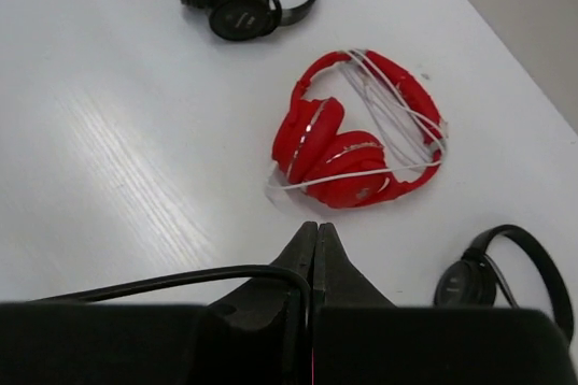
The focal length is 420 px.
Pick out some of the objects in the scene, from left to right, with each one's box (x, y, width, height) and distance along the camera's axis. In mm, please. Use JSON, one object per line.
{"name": "red headphones", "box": [272, 51, 173, 158], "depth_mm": 384}
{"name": "black headphones", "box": [434, 225, 140, 118], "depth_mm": 410}

